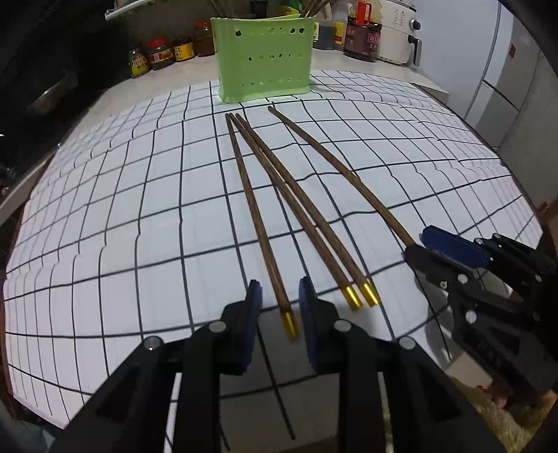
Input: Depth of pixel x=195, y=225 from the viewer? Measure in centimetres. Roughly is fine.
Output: 15 centimetres.
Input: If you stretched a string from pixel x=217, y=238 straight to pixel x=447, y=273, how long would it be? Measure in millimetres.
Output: 157 millimetres.
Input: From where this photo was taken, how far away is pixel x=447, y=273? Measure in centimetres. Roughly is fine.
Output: 10 centimetres.
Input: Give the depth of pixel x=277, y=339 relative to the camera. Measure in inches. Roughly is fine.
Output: 5 inches.
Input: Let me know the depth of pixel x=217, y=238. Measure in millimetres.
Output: 148 millimetres.
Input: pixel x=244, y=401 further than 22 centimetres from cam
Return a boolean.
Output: False
